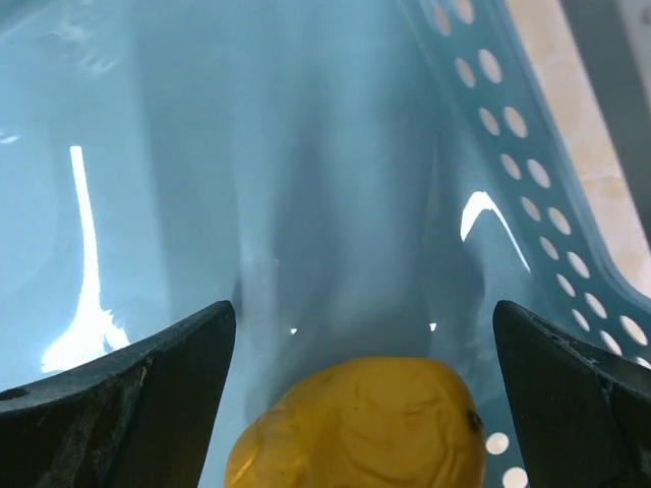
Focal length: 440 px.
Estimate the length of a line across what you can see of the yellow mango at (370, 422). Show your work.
True size ≈ 7.1 cm
Opposite edges: (254, 422), (481, 422)
Size in the image = 481 - 254 = 227 px
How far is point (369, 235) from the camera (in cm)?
15.0
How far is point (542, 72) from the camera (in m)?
0.141
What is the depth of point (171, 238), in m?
0.142
